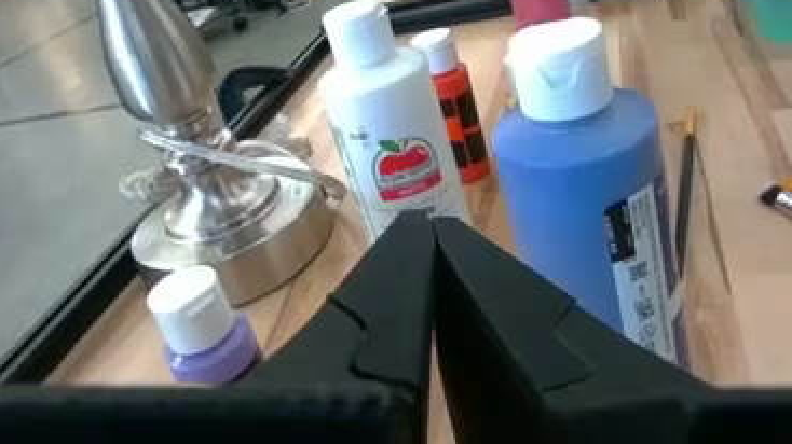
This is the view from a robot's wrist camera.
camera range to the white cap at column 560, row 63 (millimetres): 208
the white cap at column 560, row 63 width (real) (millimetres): 28
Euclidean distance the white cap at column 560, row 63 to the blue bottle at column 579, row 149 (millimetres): 26
